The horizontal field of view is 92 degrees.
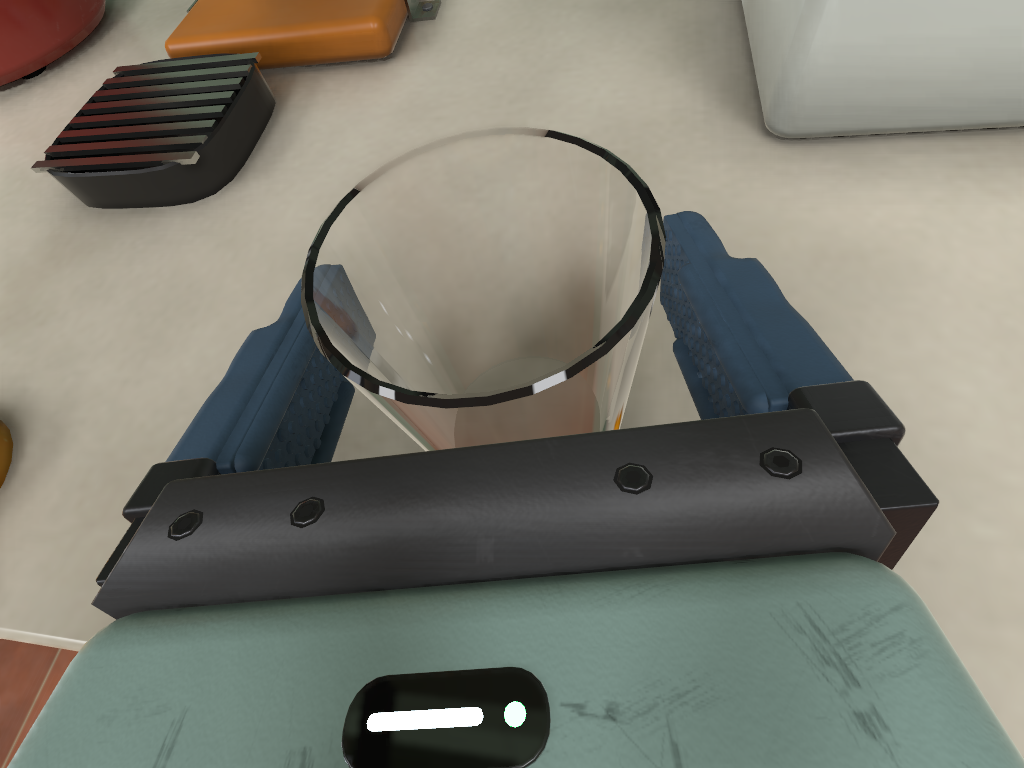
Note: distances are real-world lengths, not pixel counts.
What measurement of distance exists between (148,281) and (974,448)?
1.151 ft

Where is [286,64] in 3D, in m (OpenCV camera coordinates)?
(-0.150, -0.213, 0.329)

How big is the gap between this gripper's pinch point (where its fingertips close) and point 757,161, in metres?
0.157

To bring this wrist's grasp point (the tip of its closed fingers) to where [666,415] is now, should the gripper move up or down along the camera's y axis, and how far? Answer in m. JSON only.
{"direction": "down", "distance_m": 0.042}

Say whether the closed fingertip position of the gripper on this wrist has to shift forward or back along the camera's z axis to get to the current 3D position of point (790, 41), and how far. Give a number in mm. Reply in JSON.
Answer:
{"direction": "forward", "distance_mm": 51}

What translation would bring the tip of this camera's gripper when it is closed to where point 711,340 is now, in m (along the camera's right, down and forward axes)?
(0.043, 0.022, -0.052)

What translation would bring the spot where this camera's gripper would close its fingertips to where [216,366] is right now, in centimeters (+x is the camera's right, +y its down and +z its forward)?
(-12.7, 2.3, 6.6)

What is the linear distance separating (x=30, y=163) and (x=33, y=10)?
14.0 centimetres

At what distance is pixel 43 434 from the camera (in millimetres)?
213

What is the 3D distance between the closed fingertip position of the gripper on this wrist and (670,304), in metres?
0.050

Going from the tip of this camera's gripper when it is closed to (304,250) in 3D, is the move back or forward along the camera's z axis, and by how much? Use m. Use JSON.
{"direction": "forward", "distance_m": 0.094}

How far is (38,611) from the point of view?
0.174 meters

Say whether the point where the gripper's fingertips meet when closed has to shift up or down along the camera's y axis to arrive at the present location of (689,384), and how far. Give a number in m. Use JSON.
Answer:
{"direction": "down", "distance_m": 0.031}

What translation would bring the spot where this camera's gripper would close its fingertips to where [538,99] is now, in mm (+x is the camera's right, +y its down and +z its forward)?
(18, -128, 126)

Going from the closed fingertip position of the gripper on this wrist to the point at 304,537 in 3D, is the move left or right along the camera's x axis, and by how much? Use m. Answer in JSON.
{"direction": "left", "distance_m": 0.024}

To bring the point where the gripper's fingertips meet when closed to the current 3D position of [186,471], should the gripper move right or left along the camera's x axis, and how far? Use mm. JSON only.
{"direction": "left", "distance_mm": 55}

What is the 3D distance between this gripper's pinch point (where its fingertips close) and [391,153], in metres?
0.168

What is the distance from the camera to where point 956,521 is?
0.145m

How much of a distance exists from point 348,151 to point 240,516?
26.5 cm

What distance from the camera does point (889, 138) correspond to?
0.730ft
